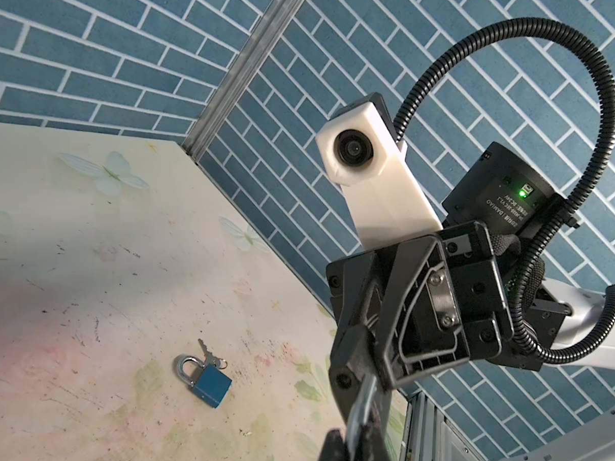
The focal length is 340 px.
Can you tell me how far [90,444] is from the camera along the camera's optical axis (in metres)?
0.308

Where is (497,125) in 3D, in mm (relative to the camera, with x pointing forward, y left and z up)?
(592, -348, 178)

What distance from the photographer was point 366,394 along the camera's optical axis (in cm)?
10.5

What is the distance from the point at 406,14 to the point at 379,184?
1.935 feet

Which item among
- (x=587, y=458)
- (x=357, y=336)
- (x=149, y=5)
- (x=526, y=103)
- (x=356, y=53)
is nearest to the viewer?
(x=357, y=336)

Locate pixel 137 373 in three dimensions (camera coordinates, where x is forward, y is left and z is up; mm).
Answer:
(376, 173, -140)

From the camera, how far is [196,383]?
403 mm

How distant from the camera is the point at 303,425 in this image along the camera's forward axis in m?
0.461

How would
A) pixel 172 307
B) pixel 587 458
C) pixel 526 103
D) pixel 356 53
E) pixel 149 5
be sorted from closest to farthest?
pixel 587 458 → pixel 172 307 → pixel 149 5 → pixel 526 103 → pixel 356 53

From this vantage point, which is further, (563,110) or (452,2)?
(452,2)

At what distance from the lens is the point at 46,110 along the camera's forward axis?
53.8 cm

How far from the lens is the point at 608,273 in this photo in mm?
554

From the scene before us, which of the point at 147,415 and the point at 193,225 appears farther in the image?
the point at 193,225

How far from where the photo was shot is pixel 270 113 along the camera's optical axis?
0.761 meters

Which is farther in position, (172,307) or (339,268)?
(172,307)

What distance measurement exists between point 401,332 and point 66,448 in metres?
0.306

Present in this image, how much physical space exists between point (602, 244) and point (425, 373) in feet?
2.053

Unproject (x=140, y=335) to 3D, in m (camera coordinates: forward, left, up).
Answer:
(0.409, 0.185, -0.111)

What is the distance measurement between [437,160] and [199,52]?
0.470 meters

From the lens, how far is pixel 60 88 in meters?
0.528

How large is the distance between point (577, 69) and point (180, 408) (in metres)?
0.743

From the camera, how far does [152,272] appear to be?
0.484m

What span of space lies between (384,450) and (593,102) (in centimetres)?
69.3
